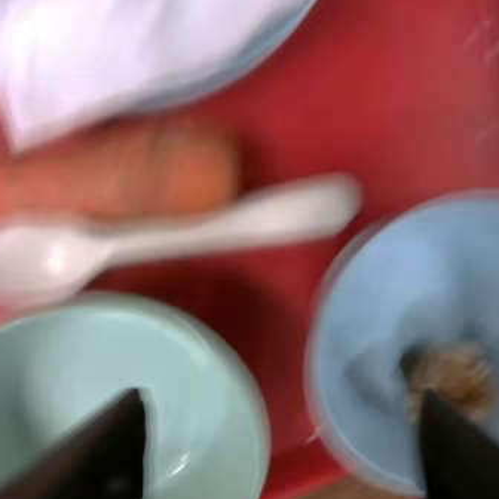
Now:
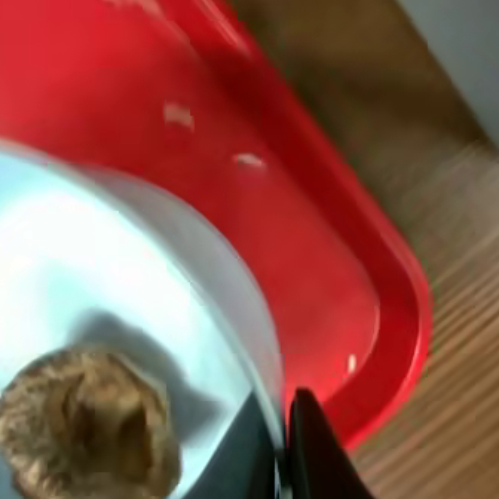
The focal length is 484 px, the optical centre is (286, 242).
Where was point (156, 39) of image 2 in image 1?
[496, 84]
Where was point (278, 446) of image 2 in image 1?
on the gripper
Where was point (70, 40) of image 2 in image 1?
[448, 61]
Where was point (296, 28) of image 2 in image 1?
out of view
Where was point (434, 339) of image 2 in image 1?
out of view
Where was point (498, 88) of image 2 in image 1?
out of view
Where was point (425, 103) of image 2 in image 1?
out of view
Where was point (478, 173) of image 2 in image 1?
out of view
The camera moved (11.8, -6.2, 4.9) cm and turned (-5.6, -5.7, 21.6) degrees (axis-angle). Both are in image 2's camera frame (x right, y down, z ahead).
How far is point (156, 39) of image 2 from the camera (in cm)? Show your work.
In image 1: (496, 84)
Lens distortion: small
With the camera's turn undone = (496, 84) rotated by (5.6, 5.7, -21.6) degrees = (476, -61)
Disparity in x = 476 - 156 = 320 px
Pixels from centre = 476 - 286 = 190 px
Depth = (focal length × move right - pixels from centre × move ahead) / disparity = (484 × 11.8 - 190 × 4.9) / 320 = (5711.2 - 931) / 320 = 4780.2 / 320 = 14.9 cm
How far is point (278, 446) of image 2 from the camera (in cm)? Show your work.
In image 1: it moves with the camera, so can't triangulate
Depth ≈ 7.5 cm
